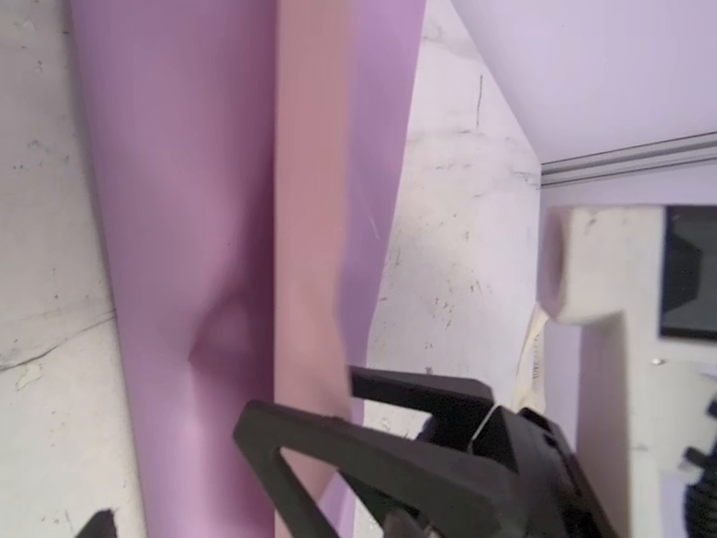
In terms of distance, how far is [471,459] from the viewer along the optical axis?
13.7cm

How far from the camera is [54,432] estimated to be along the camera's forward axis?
16.8 cm

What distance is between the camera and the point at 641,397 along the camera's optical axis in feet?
0.431

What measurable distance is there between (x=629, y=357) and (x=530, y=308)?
65.1cm

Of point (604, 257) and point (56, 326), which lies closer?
point (604, 257)

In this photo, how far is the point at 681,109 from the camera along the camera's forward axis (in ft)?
2.431

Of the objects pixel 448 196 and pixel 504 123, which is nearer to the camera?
pixel 448 196

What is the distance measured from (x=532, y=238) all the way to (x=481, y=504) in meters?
0.709

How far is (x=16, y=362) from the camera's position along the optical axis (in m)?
0.157

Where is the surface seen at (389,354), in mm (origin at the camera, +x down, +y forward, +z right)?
(65, 400, 21)

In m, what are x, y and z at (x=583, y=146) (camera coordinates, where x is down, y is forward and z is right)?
(-0.178, 0.830, 0.336)

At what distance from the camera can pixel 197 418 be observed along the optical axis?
19.9 cm

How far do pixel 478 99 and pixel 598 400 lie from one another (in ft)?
1.717

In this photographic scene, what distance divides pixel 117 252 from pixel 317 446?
11.5 cm

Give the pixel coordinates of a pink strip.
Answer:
[312,148]

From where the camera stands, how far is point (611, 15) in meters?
0.595

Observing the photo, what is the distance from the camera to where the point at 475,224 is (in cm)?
58.2

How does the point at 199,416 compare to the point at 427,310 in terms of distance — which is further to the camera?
the point at 427,310
